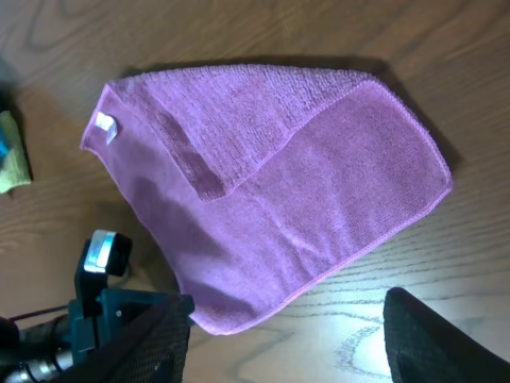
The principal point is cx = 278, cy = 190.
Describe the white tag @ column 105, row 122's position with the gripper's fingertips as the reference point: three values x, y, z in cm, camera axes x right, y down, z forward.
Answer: -19.9, -11.2, 30.0
